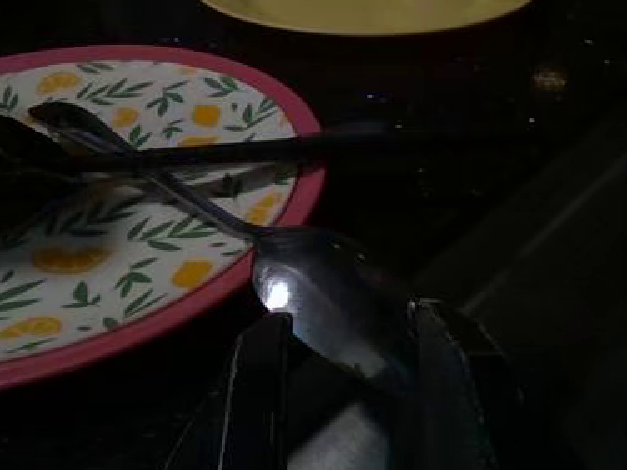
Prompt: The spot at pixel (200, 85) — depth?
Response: I'd estimate 301 millimetres.

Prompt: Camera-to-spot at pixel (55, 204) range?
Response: The camera is 243 millimetres from the spot at pixel (55, 204).

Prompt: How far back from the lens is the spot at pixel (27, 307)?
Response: The camera is 201 millimetres from the spot at pixel (27, 307).

